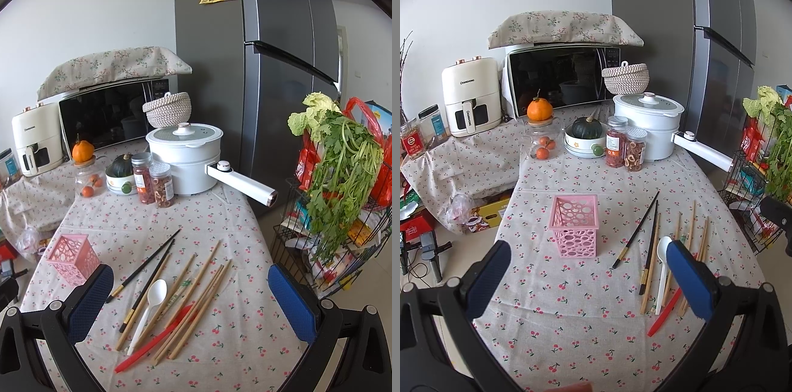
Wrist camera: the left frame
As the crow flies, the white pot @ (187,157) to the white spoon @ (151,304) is 36.7 cm.
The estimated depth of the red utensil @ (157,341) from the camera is 23.1 cm.
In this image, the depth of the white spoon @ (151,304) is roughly 29.0 cm.
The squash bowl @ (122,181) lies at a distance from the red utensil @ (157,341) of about 45.2 cm.
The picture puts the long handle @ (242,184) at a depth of 44.9 cm.
